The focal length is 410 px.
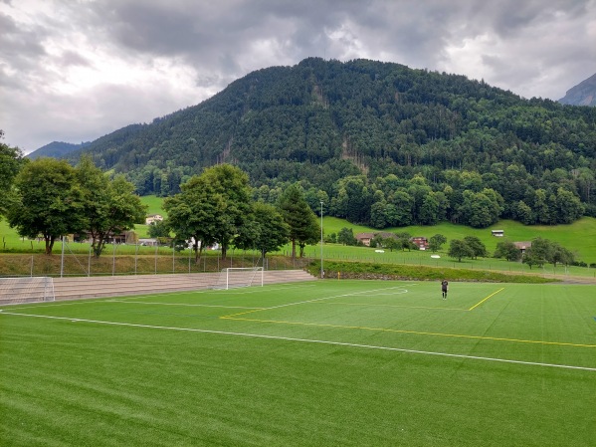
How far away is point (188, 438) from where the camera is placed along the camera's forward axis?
568 cm

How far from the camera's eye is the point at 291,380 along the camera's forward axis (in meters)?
8.58

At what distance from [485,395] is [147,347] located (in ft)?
28.4

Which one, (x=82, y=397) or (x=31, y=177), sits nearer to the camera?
(x=82, y=397)

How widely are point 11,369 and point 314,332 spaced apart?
9019mm

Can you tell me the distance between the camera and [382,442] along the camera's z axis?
5.71m

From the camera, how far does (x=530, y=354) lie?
11.5m

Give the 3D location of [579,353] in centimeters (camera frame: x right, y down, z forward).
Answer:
(799, 370, 1168)

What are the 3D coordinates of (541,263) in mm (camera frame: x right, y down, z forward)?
(46388, 7585, 78321)

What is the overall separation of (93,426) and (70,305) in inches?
776

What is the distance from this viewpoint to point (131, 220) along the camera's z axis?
130 feet

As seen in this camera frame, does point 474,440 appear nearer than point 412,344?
Yes

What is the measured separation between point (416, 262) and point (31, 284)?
60671mm

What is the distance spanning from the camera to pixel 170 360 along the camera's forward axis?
33.3 feet

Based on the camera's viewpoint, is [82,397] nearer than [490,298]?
Yes

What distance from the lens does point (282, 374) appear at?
9039 millimetres

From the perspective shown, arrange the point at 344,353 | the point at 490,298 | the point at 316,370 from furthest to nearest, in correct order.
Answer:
the point at 490,298 > the point at 344,353 > the point at 316,370

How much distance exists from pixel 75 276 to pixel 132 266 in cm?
631

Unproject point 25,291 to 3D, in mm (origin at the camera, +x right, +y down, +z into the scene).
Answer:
(-16582, 4118, 25065)

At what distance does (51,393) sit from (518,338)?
13531 mm

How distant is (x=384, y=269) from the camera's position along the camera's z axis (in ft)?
211

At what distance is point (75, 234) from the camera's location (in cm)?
3771

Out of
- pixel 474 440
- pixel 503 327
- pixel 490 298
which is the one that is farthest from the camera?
pixel 490 298
